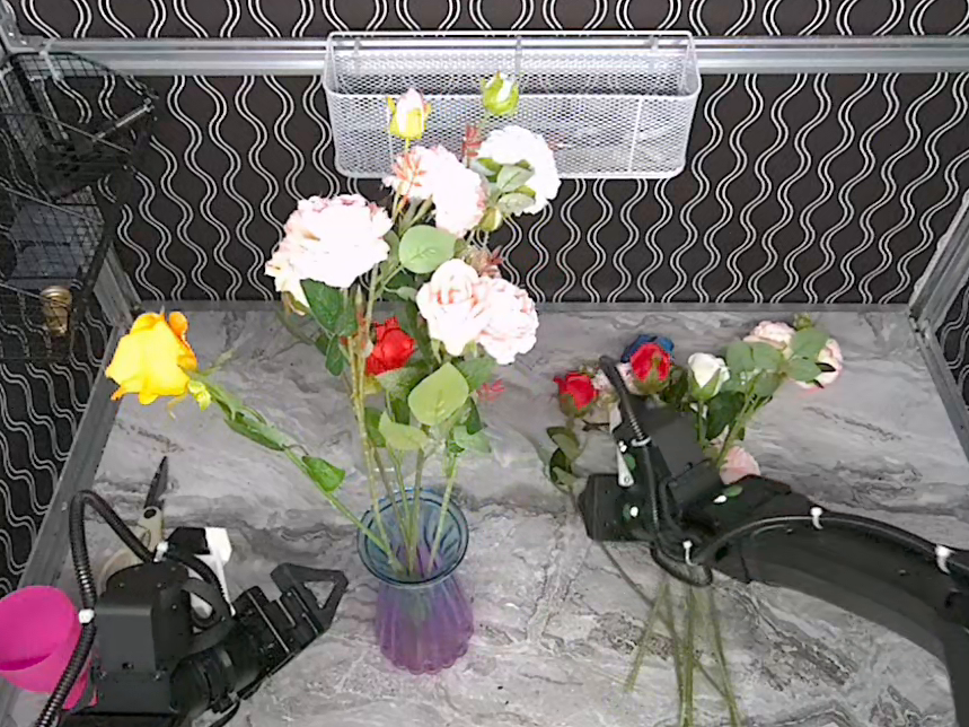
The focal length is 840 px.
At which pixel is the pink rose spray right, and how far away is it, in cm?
(800, 349), 106.6 cm
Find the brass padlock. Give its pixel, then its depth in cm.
(58, 297), 83.4 cm
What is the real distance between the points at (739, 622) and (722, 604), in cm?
2.6
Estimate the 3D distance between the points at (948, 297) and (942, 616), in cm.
86.8
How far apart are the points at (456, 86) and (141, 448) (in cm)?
68.5
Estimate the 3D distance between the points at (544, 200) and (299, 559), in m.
0.523
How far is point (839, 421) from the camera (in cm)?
110.2
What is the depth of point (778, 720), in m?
0.864
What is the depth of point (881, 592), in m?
0.536
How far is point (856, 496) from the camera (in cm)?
102.8
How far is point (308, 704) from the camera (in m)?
0.870
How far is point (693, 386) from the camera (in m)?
1.034
